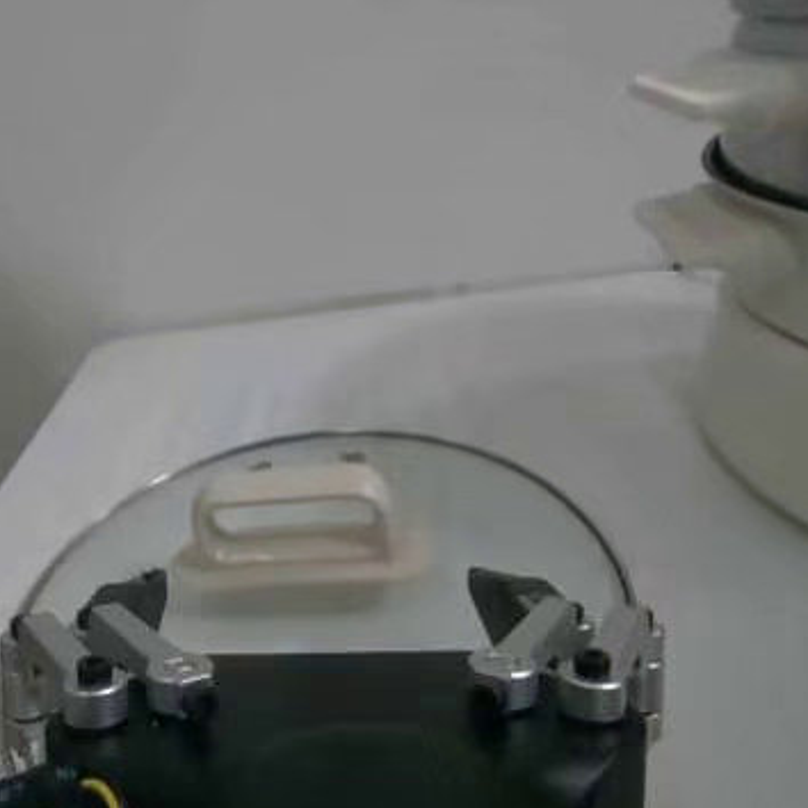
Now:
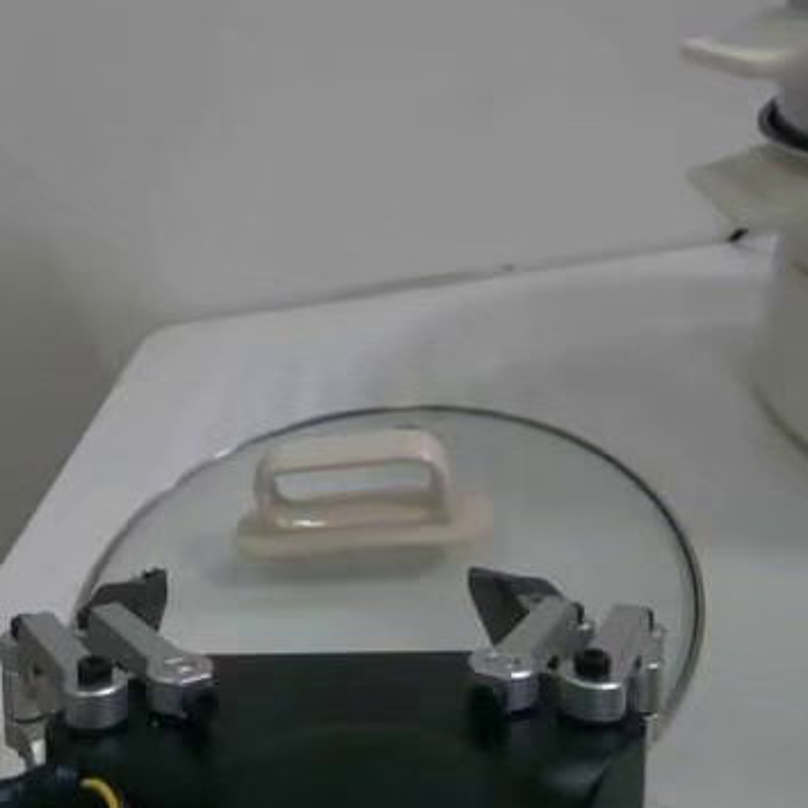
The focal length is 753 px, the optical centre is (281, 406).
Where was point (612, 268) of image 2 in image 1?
[562, 292]
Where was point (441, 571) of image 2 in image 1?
[383, 609]
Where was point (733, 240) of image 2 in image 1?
[676, 269]
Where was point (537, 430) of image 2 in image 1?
[483, 459]
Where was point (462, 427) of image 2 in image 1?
[408, 455]
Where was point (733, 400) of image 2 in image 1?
[676, 432]
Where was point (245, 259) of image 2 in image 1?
[195, 273]
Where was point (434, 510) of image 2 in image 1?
[375, 547]
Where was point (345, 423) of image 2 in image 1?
[291, 447]
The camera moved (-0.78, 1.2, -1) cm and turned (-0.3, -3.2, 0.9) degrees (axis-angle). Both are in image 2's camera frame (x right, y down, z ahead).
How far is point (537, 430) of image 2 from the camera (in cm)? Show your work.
In image 1: (483, 459)
Lens distortion: small
Without the rotation = (483, 459) rotated by (0.3, 3.2, -0.9) degrees = (530, 452)
Disparity in y = 452 − 430 = 22 px
Pixels from centre = 452 − 406 = 46 px
Depth = (focal length × move down − pixels from centre × move ahead) / disparity = (753 × 1.2 − 46 × (-1)) / 22 = (903.6 − (-46)) / 22 = 949.6 / 22 = 43.2 cm
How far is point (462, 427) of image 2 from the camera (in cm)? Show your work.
In image 1: (408, 455)
Lens distortion: small
Without the rotation = (408, 455) rotated by (0.3, 3.2, -0.9) degrees = (452, 449)
Disparity in y = 449 − 427 = 22 px
Pixels from centre = 449 − 406 = 43 px
Depth = (focal length × move down − pixels from centre × move ahead) / disparity = (753 × 1.2 − 43 × (-1)) / 22 = (903.6 − (-43)) / 22 = 946.6 / 22 = 43.0 cm
